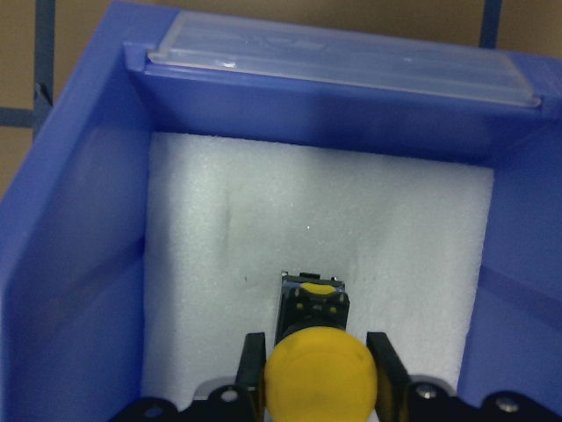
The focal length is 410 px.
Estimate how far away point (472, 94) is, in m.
0.165
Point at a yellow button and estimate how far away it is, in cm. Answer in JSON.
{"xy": [320, 373], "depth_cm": 13.1}
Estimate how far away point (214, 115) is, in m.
0.180
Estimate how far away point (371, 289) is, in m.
0.210
